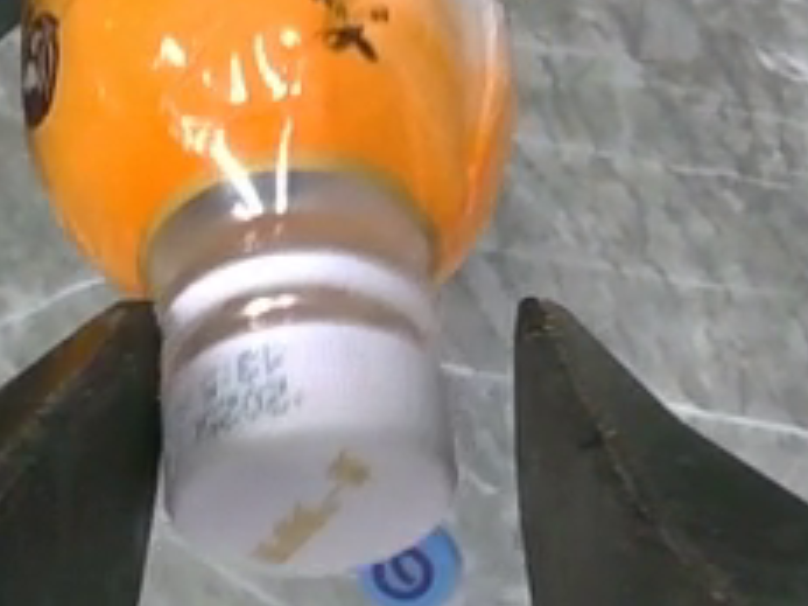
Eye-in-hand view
Q1. Moving straight at a fixed speed, which of the small round blue plastic cap at pixel (x=407, y=593) or the white cap at pixel (x=306, y=432) would take the camera more seconds to touch?
A1. the small round blue plastic cap

Q2. If a horizontal line swept up the image from its bottom edge, which would it touch first, the white cap at pixel (x=306, y=432) or the small round blue plastic cap at pixel (x=407, y=593)?
A2. the small round blue plastic cap

